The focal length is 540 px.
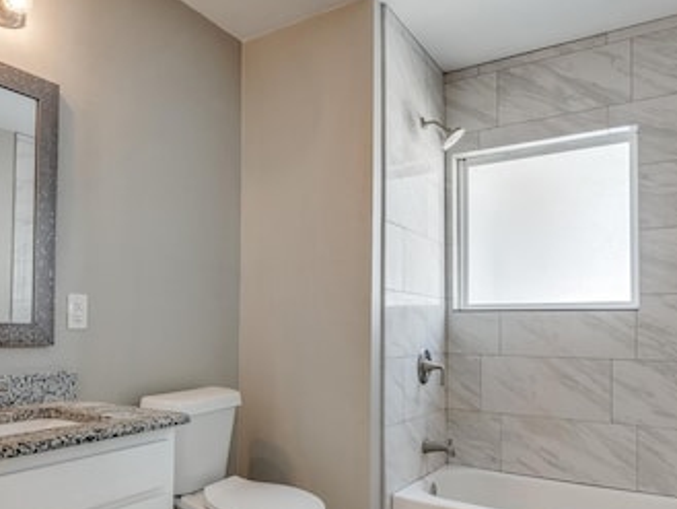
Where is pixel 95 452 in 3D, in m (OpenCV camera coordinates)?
(-0.61, 0.49, 1.25)

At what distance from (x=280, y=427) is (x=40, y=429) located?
1238 millimetres

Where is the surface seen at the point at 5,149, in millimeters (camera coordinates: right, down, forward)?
(-1059, -328, 1658)

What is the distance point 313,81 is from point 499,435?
1.95m

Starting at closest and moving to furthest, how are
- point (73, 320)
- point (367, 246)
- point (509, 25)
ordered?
1. point (73, 320)
2. point (367, 246)
3. point (509, 25)

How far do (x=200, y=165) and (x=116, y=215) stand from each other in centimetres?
54

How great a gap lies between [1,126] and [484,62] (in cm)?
237

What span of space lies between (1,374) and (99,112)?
996 millimetres

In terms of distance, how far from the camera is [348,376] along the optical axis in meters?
2.26

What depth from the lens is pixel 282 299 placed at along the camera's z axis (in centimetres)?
247

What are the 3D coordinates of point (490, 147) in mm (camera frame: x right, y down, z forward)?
(762, -532, 3012)

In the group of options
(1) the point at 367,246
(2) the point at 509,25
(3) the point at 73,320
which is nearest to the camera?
(3) the point at 73,320

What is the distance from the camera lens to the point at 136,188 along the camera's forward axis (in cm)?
209

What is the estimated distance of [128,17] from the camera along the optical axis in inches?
85.0

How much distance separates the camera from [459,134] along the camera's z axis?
2.74 metres

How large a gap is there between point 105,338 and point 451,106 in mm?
2201

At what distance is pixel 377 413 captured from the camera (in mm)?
2235

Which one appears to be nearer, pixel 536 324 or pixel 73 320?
pixel 73 320

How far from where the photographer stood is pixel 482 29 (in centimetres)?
277

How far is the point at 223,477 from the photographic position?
2050mm

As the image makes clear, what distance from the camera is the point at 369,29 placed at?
7.97ft

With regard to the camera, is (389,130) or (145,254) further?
(389,130)

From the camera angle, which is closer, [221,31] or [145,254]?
[145,254]
